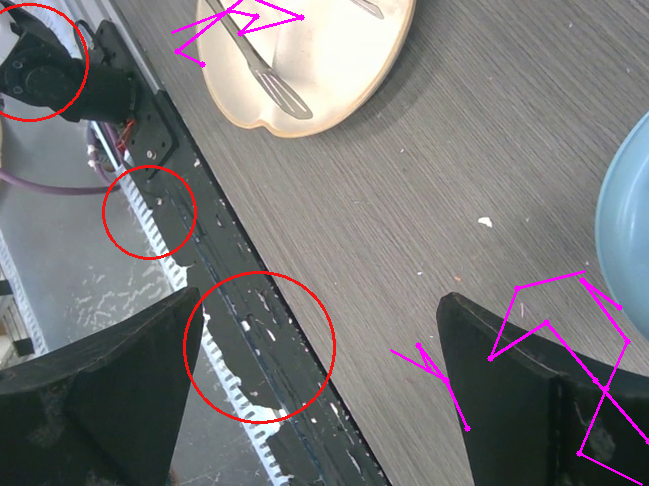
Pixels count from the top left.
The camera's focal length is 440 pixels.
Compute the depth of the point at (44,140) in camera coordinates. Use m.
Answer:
Relative to the camera, the point at (44,140) sits at a depth of 0.646 m.
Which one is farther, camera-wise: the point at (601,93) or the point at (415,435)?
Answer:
Of the point at (601,93) and the point at (415,435), the one farther from the camera is the point at (415,435).
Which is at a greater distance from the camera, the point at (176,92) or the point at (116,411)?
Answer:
Between the point at (176,92) and the point at (116,411), the greater distance from the camera belongs to the point at (176,92).
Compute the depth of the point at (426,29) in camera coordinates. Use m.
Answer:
The point at (426,29) sits 0.320 m from the camera.
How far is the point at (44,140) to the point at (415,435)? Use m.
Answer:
distance from the point at (44,140) to the point at (415,435) is roughly 0.648 m
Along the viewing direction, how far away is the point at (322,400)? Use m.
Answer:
From the lens, the point at (322,400) is about 0.400 m away.
